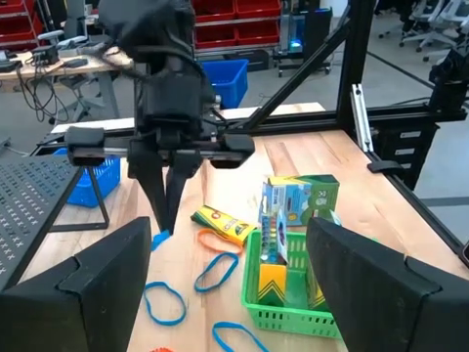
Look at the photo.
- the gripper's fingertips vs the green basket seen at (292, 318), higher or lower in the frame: Higher.
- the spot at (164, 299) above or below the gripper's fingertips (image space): Below.
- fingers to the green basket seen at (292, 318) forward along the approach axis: 6 in.
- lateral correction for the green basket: Right.
